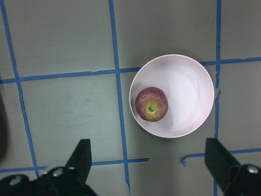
What's the depth of the apple at (151, 104) in this frame?
approximately 39.4 centimetres
The surface at (230, 36) — depth?
approximately 43.9 centimetres
What's the z-distance of the surface at (48, 184) from the camera?
approximately 9.4 centimetres
I need to know if the surface at (66, 138) is closer than 20 centimetres to the camera. Reply YES or NO.
NO
Is the surface at (12, 138) in excess of 70 centimetres from the lens? Reply YES or NO.
NO
What's the depth to the surface at (117, 170)?
approximately 50.9 centimetres
does the surface at (244, 101) exceed 100 centimetres in distance from the camera
Reply YES or NO.
NO
What's the z-distance of the surface at (39, 68) from the camera?
approximately 44.7 centimetres
